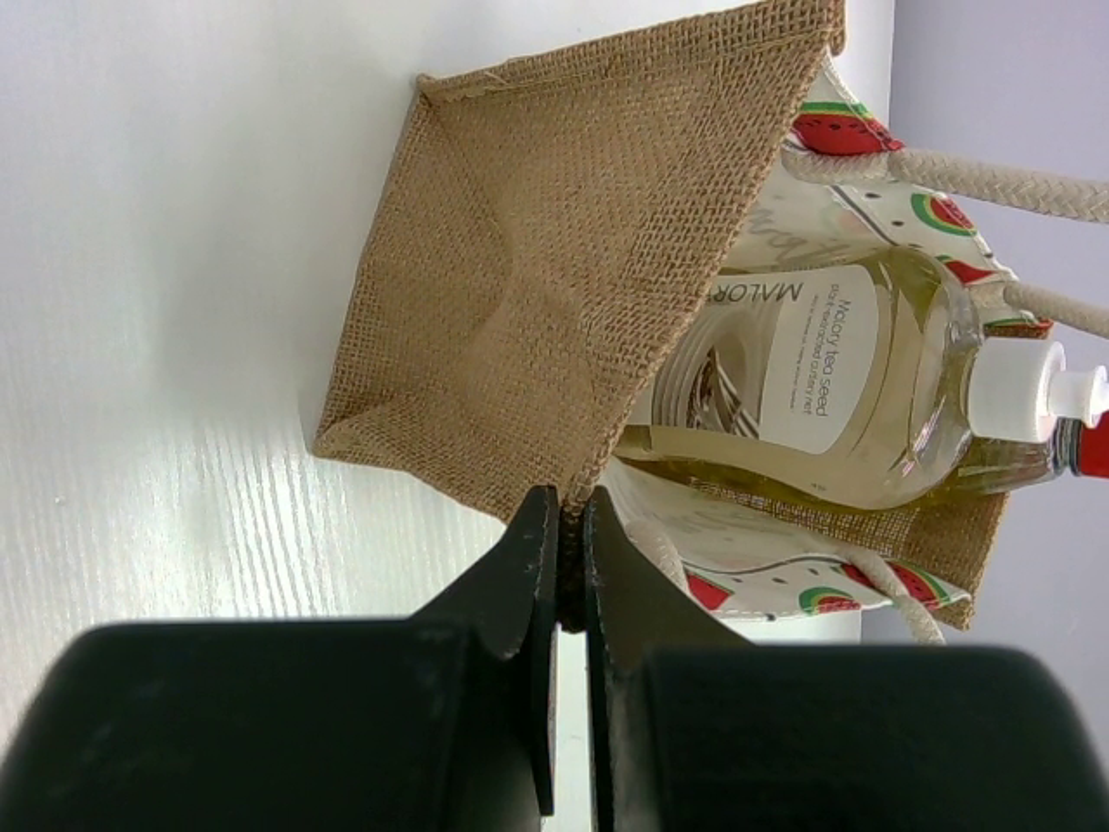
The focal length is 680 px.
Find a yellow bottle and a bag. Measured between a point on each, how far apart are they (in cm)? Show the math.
Yellow bottle: at (837, 385), depth ≈ 22.7 cm
Bag: at (572, 189), depth ≈ 16.9 cm
Gap in the image plane ≈ 10.1 cm
Depth gap = 22.7 - 16.9 = 5.8 cm
Straight-line distance = √(gap in the image plane² + depth gap²) = √(10.1² + 5.8²) = 11.6 cm
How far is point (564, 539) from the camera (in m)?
0.111
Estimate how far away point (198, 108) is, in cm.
19.2
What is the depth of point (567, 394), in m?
0.152
